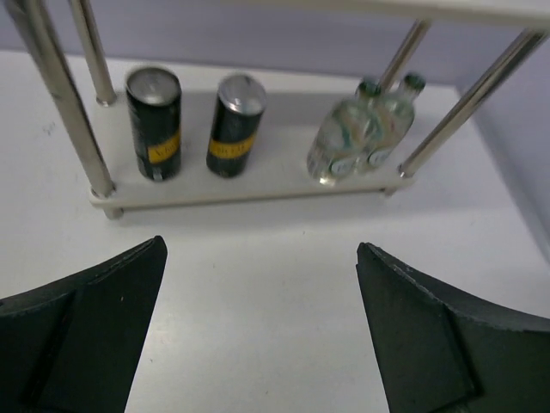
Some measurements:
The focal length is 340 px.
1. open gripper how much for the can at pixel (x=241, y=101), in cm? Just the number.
5.2
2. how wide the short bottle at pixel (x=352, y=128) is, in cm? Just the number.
6.6
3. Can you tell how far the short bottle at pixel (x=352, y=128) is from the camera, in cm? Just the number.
41.0
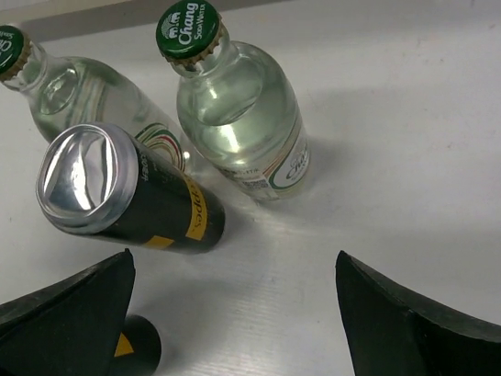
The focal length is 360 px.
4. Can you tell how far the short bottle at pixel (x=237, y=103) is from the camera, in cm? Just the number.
16.8
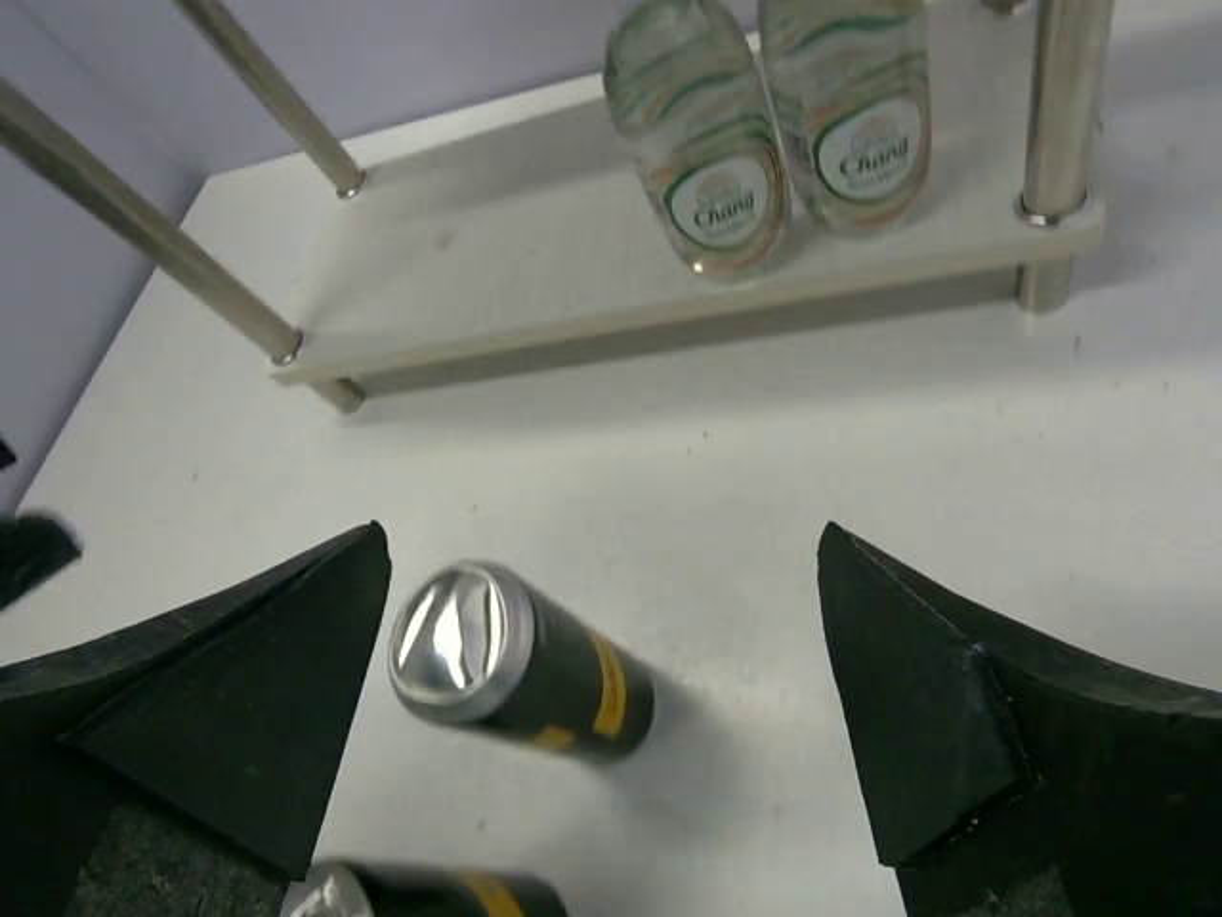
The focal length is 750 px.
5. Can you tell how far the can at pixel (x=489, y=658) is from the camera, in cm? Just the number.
24.3
